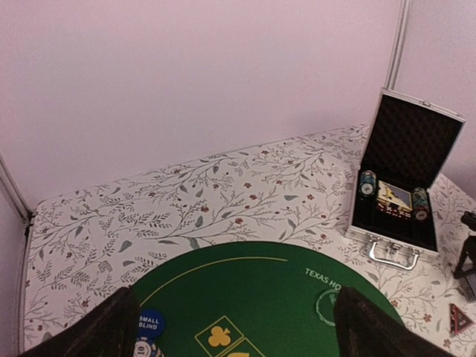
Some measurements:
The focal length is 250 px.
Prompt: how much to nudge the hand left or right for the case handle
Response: Right by 249 millimeters.

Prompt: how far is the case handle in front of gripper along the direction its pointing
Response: ~237 millimeters.

